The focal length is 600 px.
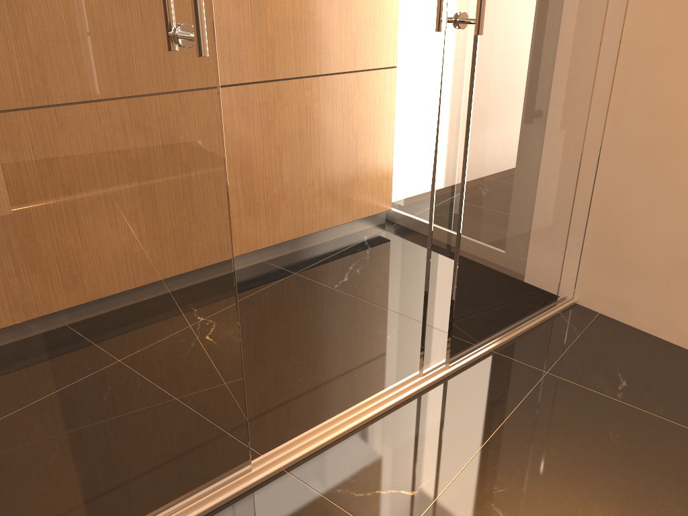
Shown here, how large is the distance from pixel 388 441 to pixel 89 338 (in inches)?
40.4

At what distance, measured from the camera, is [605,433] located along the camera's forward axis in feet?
6.47

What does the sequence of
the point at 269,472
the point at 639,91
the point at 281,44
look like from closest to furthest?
the point at 269,472 → the point at 639,91 → the point at 281,44

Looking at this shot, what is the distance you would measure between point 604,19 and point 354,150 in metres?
1.44

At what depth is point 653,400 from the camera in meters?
2.13

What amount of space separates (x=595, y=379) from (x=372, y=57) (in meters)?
1.93

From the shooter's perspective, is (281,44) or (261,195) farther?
(261,195)

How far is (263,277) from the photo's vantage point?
9.88 feet

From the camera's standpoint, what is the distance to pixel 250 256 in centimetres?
311

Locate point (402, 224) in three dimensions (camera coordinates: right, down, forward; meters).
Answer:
(0.36, -0.21, 3.64)

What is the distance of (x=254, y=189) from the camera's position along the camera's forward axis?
9.60 feet

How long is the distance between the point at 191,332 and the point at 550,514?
111 centimetres

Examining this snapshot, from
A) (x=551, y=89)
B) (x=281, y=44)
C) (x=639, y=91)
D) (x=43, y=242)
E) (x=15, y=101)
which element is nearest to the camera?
(x=15, y=101)

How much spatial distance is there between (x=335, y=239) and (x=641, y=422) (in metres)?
1.90

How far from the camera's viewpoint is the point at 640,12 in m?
2.22

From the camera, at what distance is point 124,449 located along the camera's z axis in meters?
1.47

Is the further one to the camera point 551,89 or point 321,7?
point 321,7

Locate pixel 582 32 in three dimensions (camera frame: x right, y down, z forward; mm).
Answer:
(840, -795, 2103)

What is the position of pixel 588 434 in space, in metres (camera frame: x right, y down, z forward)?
(0.81, 0.58, 1.97)

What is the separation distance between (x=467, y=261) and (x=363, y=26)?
1.54 meters

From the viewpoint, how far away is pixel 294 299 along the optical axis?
2800 mm

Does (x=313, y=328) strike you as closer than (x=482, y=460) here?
No

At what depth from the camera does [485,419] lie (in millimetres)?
2030
